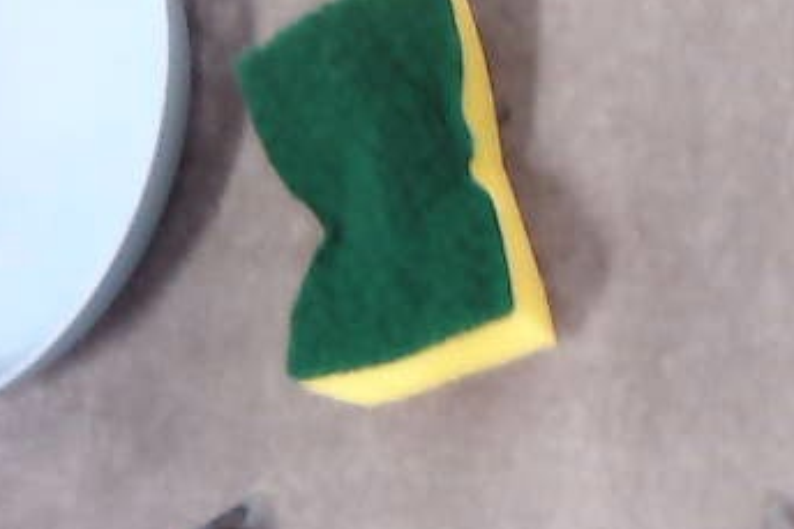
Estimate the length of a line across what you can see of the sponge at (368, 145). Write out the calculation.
Physical span ~ 10.5 cm
Edges: (332, 3), (432, 390)
Span in pixels = sqrt((432 - 332)**2 + (390 - 3)**2) = 400 px
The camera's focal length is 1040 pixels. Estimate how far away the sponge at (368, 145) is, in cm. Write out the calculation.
Depth = focal length * physical span / span in pixels = 1040 * 10.5 / 400 = 27.3 cm
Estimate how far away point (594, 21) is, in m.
0.282
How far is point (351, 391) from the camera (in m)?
0.268
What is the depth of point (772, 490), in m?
0.243
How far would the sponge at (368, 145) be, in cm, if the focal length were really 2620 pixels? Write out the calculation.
Depth = focal length * physical span / span in pixels = 2620 * 10.5 / 400 = 68.8 cm
